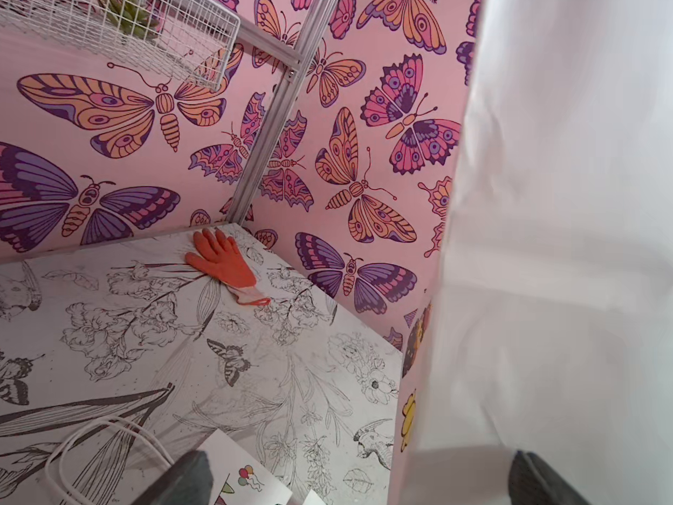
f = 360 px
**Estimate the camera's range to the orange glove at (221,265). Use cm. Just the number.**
75.4

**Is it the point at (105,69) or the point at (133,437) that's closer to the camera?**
point at (133,437)

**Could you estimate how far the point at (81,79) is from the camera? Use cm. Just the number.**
51.7

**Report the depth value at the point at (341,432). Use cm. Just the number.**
54.8

